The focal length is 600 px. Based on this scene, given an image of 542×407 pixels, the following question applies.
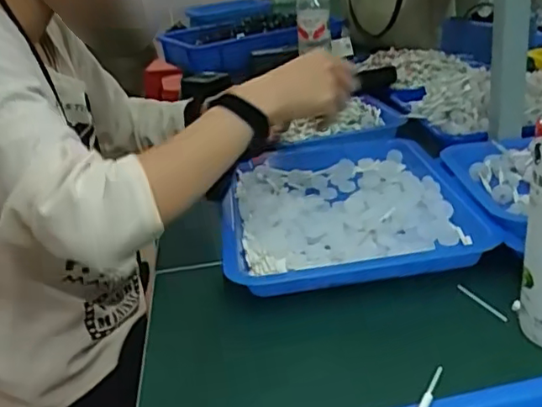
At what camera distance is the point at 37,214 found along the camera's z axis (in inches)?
21.27

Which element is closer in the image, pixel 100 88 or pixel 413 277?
pixel 413 277

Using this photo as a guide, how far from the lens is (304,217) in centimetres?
67.1

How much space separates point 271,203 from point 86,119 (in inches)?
12.18

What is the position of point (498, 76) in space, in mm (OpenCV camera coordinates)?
(293, -164, 771)

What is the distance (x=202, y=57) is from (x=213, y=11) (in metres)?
0.493

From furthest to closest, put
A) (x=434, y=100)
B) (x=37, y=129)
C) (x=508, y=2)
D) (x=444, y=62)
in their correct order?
(x=444, y=62) > (x=434, y=100) > (x=508, y=2) > (x=37, y=129)

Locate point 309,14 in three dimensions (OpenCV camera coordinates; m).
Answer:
(0.076, -0.369, 1.180)

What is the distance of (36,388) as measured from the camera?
2.496 ft

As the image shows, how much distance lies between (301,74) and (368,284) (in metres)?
0.244

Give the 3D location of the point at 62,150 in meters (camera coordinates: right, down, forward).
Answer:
(-0.182, -0.046, 0.530)

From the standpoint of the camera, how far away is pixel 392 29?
1.554 m

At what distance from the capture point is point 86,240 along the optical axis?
0.562 m

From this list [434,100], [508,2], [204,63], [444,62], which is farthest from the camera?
[204,63]

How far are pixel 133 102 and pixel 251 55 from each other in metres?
0.441

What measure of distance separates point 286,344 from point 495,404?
0.665ft

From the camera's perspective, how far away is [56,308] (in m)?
0.789

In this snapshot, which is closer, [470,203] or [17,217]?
[17,217]

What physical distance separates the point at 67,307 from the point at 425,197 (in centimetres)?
48.0

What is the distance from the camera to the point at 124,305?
89.5 cm

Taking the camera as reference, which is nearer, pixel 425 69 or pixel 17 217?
pixel 17 217

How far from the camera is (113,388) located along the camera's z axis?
2.475 ft

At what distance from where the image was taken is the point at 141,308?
958 millimetres
